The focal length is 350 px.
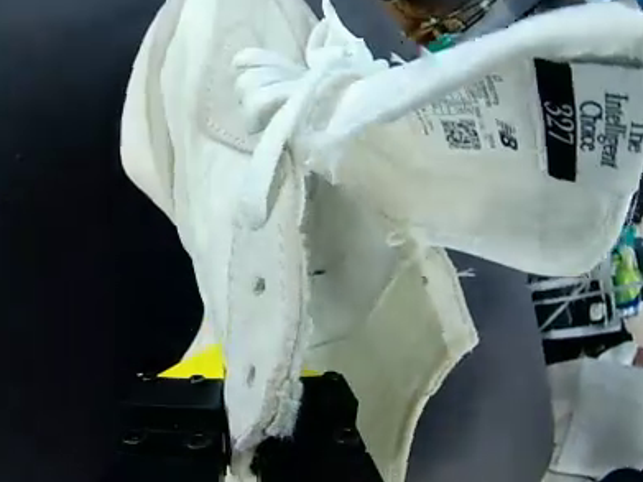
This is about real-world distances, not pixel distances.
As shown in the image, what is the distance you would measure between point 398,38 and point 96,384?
518 millimetres

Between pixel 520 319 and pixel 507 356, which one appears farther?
pixel 520 319

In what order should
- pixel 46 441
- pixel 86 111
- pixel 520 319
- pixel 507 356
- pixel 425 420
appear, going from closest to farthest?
pixel 46 441
pixel 86 111
pixel 425 420
pixel 507 356
pixel 520 319

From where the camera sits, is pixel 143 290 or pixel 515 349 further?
pixel 515 349

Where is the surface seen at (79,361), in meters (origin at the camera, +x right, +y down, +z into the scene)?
(-0.138, 0.077, 0.162)

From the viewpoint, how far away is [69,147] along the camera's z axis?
6.99 inches

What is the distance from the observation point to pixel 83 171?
0.595 feet

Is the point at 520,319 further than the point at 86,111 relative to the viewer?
Yes

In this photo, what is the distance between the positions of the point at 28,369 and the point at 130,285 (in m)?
0.09

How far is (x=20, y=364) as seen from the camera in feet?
0.46

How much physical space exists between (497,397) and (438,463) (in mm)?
140

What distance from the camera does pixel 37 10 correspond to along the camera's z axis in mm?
165

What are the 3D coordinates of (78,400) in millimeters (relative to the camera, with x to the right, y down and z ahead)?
(-138, 103, 156)

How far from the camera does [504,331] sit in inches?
16.88

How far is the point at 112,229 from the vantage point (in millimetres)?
188

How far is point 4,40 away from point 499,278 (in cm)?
60.3

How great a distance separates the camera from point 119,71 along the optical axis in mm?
205

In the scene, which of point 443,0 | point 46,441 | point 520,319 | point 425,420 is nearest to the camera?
point 46,441

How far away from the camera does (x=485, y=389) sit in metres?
0.39

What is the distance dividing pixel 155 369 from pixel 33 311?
8.4 centimetres

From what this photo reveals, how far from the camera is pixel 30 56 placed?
16.3 cm

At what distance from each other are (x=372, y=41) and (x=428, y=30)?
2051mm

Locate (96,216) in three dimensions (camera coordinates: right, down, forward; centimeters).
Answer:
(-13.9, -1.3, 18.3)
